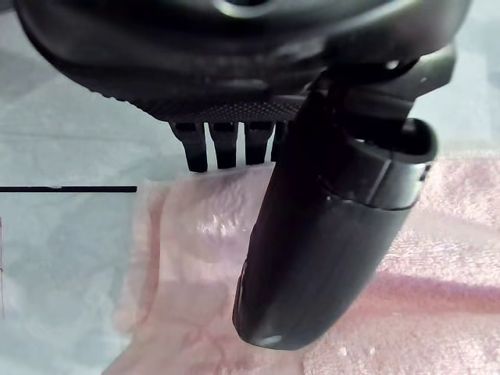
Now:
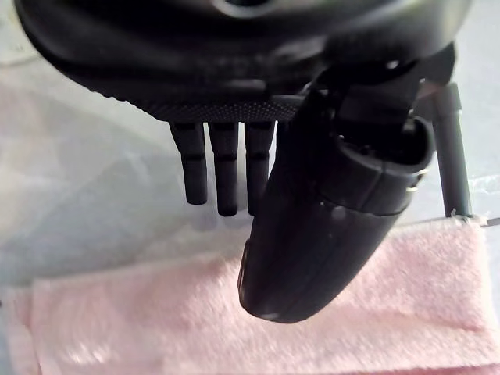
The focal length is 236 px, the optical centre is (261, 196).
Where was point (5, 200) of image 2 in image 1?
hidden
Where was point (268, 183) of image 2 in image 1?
on the gripper
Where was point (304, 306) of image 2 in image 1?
on the gripper
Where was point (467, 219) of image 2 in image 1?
out of view
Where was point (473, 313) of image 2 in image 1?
out of view
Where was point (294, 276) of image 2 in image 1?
on the gripper
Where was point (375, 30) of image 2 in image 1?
on the gripper
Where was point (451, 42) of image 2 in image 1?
on the gripper
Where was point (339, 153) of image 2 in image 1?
on the gripper
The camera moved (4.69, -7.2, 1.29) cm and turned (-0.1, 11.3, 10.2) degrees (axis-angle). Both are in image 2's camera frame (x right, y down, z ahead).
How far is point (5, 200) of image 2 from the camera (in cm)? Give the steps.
Same point in image 1: hidden, so can't triangulate
Depth ≈ 20.1 cm
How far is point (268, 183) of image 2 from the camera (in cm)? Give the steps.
Same point in image 1: it moves with the camera, so can't triangulate
Depth ≈ 6.5 cm
